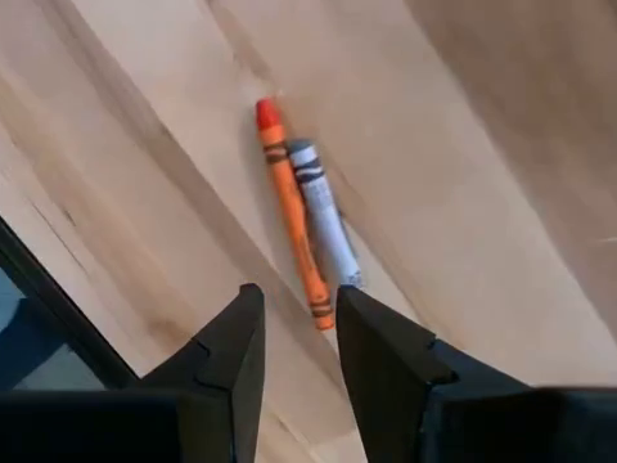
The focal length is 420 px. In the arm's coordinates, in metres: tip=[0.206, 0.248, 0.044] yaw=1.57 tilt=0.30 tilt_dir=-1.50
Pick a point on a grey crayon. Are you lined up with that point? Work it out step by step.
Grey crayon: at (325, 212)
Where the gripper would land: (333, 240)
Gap right in the image ~ -0.004 m
Gap up in the image ~ 0.010 m
Image right, in the arm's axes = (cos(yaw), sin(yaw)) = (cos(1.57), sin(1.57)) = (0.001, 1.000)
Image up, in the arm's axes = (-sin(yaw), cos(yaw)) = (-1.000, 0.001)
Move = gap right * image right + gap up * image up = -0.004 * (0.001, 1.000) + 0.010 * (-1.000, 0.001) = (-0.010, -0.004) m
Target = tip + move = (0.206, 0.248) + (-0.010, -0.004) = (0.196, 0.244) m
Length of the move = sqrt((-0.010)**2 + (-0.004)**2) = 0.011 m
Lined up (within 0.02 m)? 0.011 < 0.02, so yes
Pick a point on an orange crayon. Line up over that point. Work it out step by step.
Orange crayon: at (291, 212)
Where the gripper would land: (333, 240)
Gap right in the image ~ -0.016 m
Gap up in the image ~ 0.009 m
Image right, in the arm's axes = (cos(yaw), sin(yaw)) = (cos(1.57), sin(1.57)) = (0.001, 1.000)
Image up, in the arm's axes = (-sin(yaw), cos(yaw)) = (-1.000, 0.001)
Move = gap right * image right + gap up * image up = -0.016 * (0.001, 1.000) + 0.009 * (-1.000, 0.001) = (-0.009, -0.016) m
Target = tip + move = (0.206, 0.248) + (-0.009, -0.016) = (0.197, 0.232) m
Length of the move = sqrt((-0.009)**2 + (-0.016)**2) = 0.018 m
Lined up before the move (within 0.02 m)? 0.018 < 0.02, so yes
